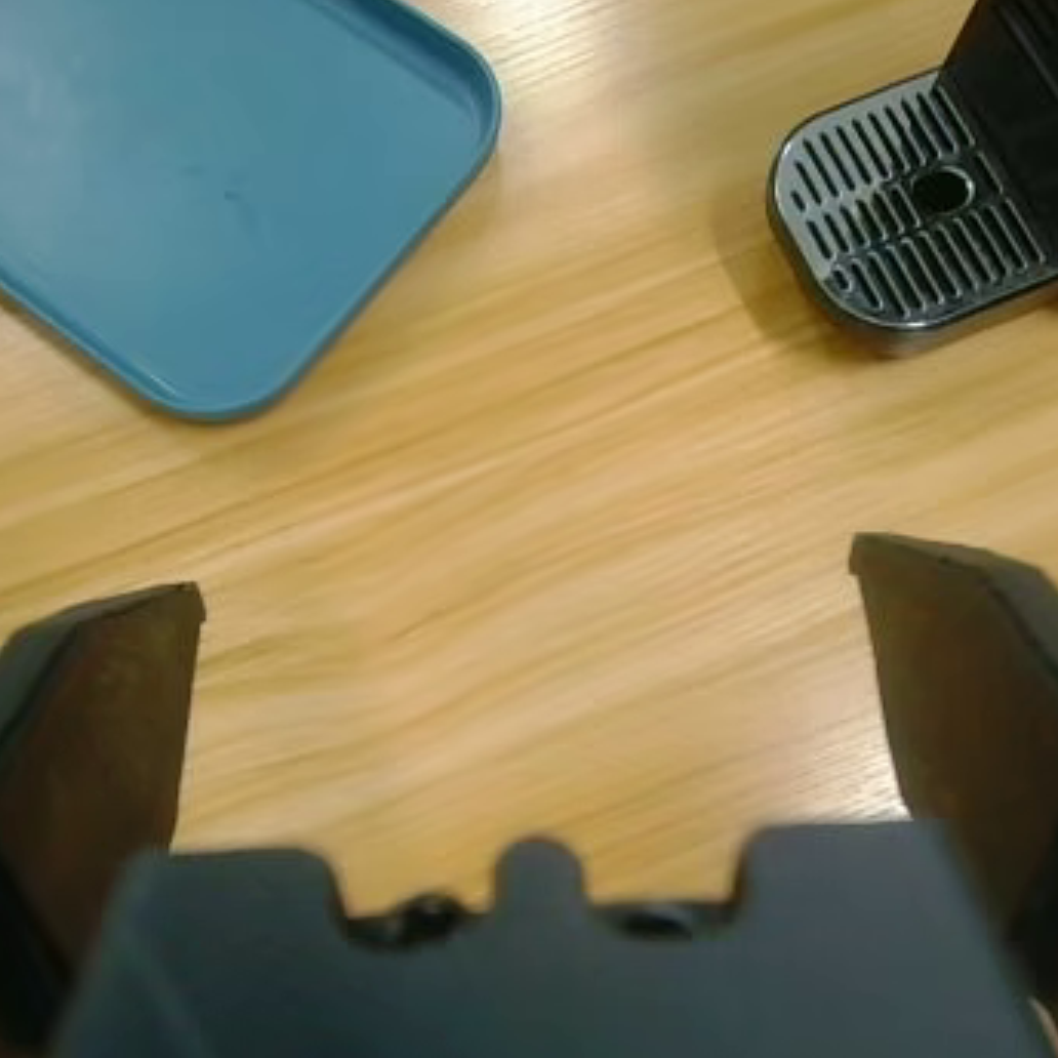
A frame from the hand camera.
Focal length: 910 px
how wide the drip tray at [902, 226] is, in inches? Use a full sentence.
In reality, the drip tray at [902, 226] is 2.8in wide.
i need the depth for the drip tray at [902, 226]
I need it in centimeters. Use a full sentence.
Relative to the camera, the drip tray at [902, 226] sits at a depth of 29.0cm.
